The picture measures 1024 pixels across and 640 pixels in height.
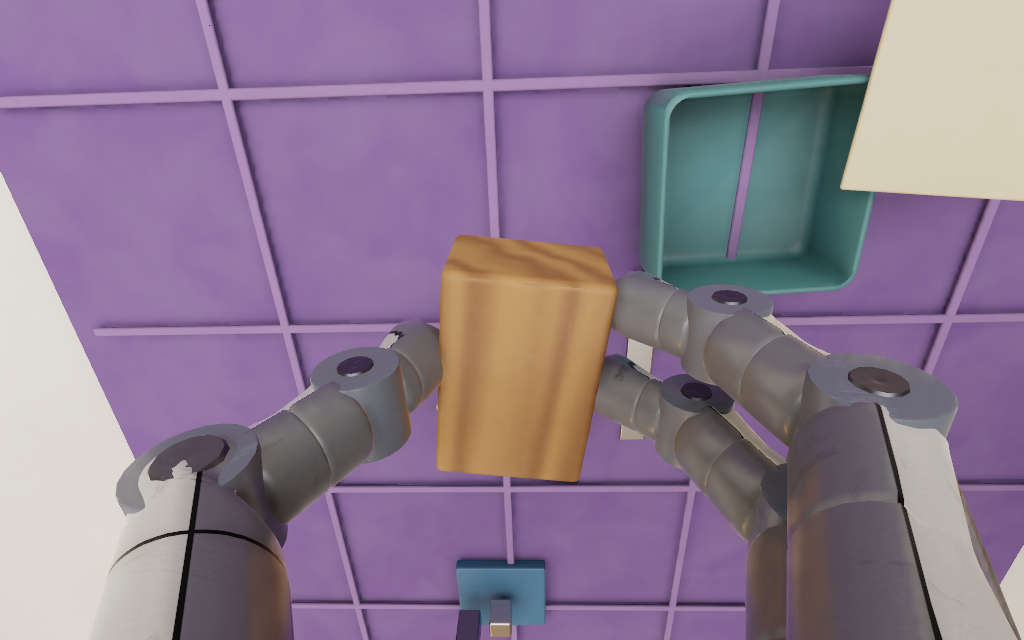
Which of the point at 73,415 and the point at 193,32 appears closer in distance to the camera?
the point at 193,32

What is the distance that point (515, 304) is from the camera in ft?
0.367

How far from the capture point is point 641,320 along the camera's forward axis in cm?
11.0

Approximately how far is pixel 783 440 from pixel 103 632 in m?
0.094

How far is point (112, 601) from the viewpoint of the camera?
0.191 feet

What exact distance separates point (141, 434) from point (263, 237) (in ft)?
0.662

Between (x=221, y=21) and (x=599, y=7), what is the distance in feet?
0.628

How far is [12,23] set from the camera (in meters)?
0.256

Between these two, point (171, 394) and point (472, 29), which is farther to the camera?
point (171, 394)

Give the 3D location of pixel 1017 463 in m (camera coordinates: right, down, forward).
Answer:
(0.368, 0.104, 0.362)

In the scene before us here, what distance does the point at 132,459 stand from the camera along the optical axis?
15.74 inches

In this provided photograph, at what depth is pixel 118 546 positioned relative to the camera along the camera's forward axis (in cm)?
6.8

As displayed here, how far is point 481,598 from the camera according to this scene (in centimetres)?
42.9

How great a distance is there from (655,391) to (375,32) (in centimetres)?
23.7

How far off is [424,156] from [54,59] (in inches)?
7.83

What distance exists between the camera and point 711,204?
28.4 cm

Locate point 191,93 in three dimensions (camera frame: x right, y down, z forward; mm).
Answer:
(-170, -120, 264)

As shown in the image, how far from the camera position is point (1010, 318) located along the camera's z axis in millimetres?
307

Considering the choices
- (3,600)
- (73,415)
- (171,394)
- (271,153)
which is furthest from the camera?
(3,600)

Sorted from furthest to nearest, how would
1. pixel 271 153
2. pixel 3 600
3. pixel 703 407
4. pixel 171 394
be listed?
pixel 3 600, pixel 171 394, pixel 271 153, pixel 703 407

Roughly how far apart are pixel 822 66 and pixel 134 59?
0.358 metres

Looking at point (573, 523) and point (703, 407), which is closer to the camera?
point (703, 407)

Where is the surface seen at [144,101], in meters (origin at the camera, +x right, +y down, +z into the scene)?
(-0.197, -0.117, 0.266)
